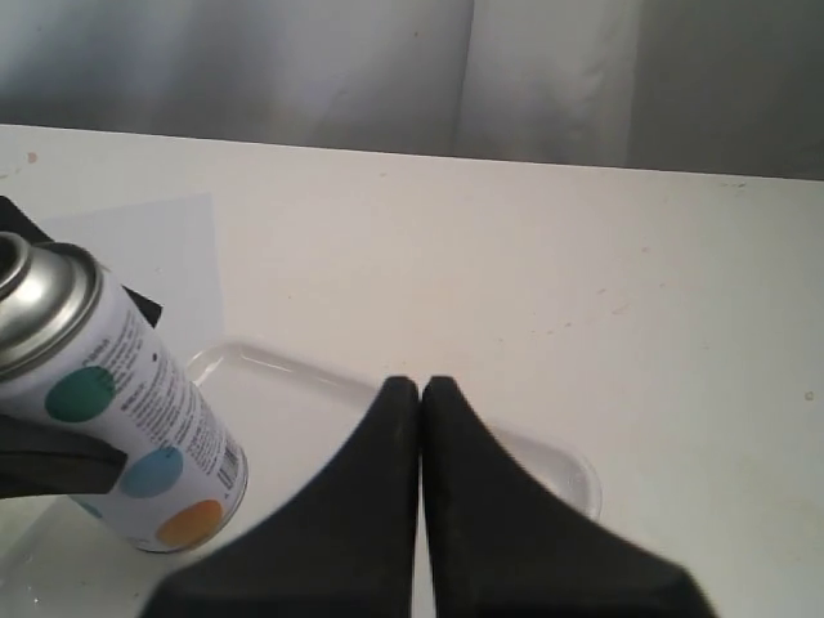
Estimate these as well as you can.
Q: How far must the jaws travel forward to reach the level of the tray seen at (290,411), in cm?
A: 23.2 cm or so.
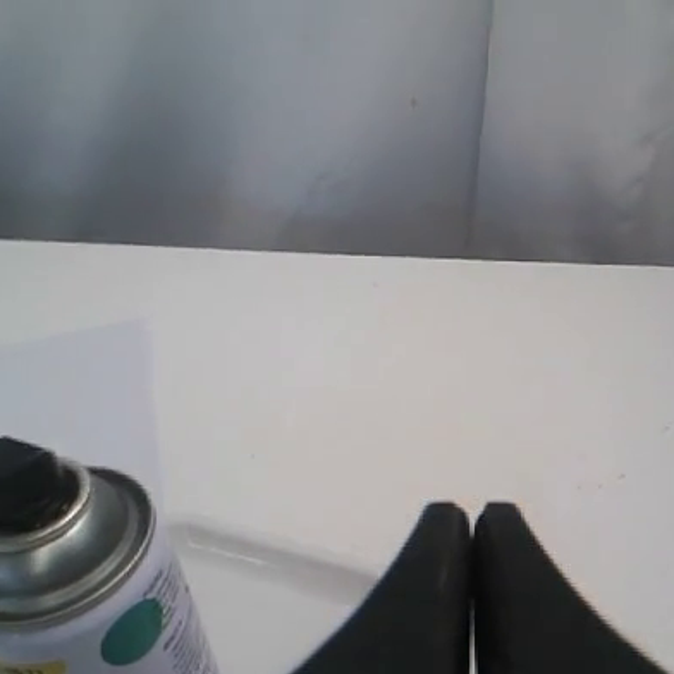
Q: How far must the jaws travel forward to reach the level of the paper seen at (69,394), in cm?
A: 36.5 cm or so.
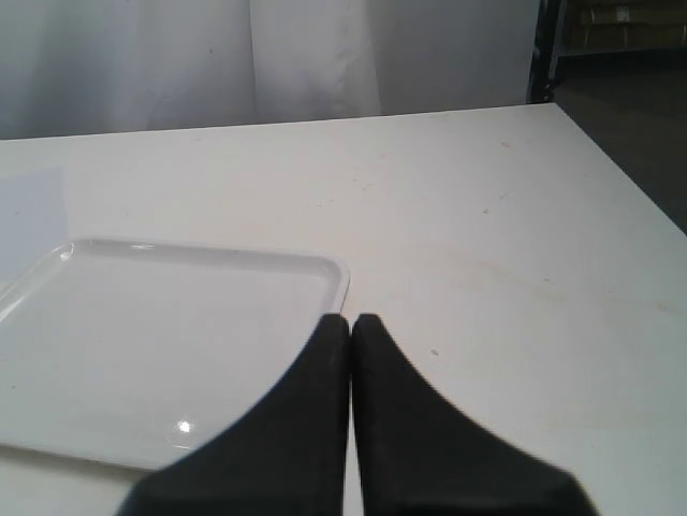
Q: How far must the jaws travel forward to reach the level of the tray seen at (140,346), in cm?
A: 21.9 cm or so.
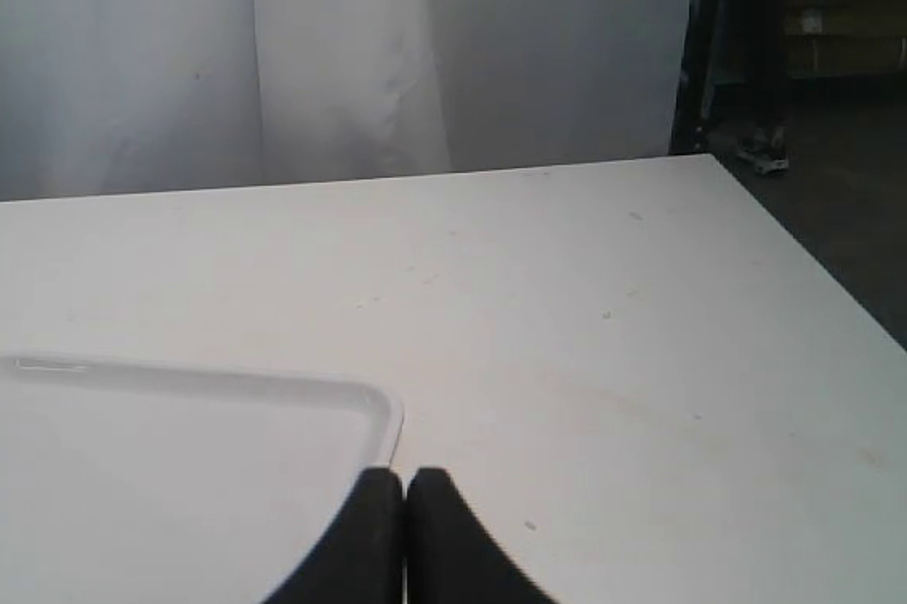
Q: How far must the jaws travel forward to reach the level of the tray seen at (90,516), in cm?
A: 21.9 cm or so.
